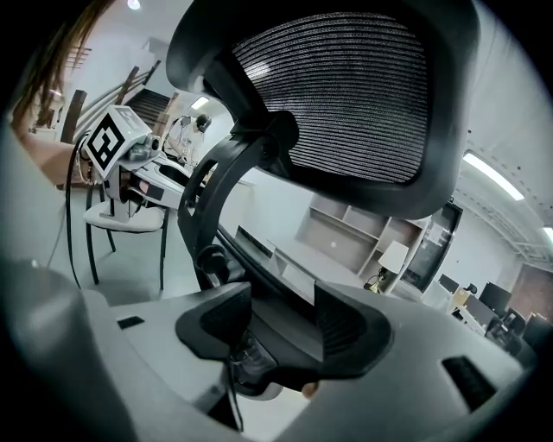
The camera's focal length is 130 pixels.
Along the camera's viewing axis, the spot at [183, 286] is 742 millimetres out.
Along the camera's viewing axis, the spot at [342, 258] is 1050 millimetres out.
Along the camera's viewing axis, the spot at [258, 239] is 1621 millimetres out.
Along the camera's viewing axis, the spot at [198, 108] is 3022 millimetres out.
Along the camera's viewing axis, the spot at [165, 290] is 622 millimetres out.
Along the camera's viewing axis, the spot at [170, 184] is 140 millimetres out.
